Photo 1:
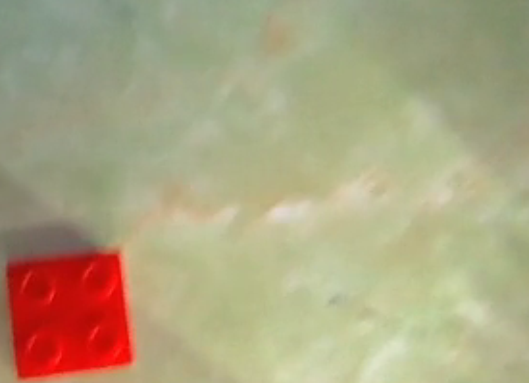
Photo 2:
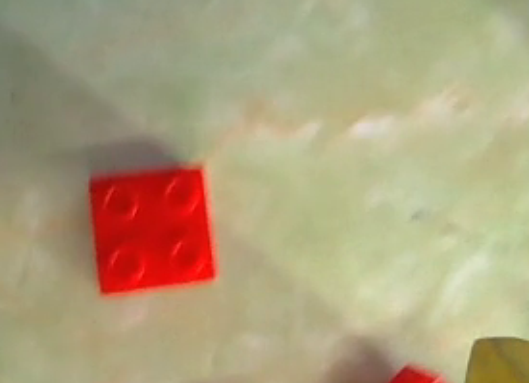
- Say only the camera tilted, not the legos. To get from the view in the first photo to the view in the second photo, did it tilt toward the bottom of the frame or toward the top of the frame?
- Toward the bottom of the frame
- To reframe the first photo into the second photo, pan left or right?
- Left
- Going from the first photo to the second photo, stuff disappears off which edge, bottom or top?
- Top
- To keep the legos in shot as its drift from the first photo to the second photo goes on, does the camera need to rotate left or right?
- Right
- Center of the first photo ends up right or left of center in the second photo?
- Right
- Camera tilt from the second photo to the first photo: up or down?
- Up
